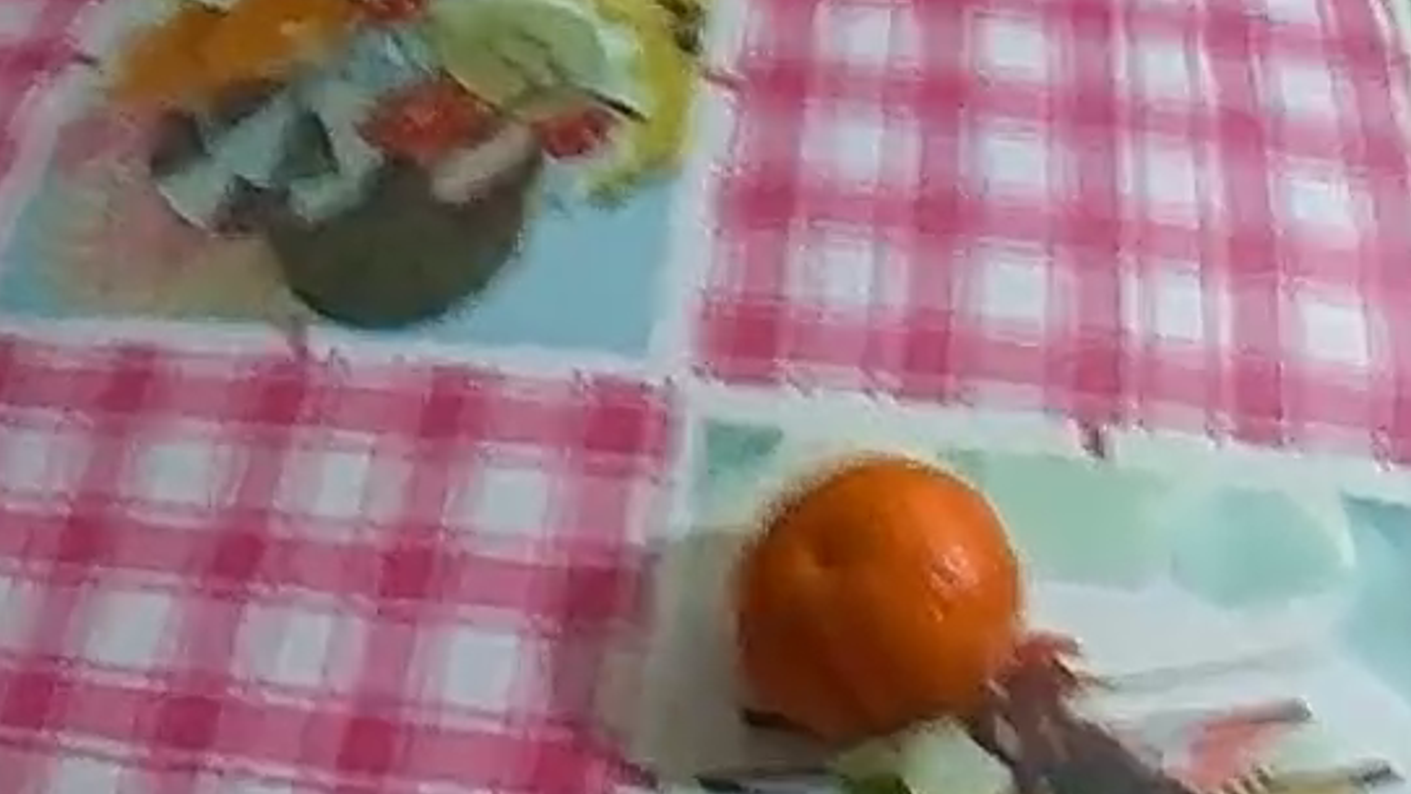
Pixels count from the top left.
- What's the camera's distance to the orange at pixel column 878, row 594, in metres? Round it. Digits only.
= 0.19
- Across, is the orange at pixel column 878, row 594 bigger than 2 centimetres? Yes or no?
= Yes
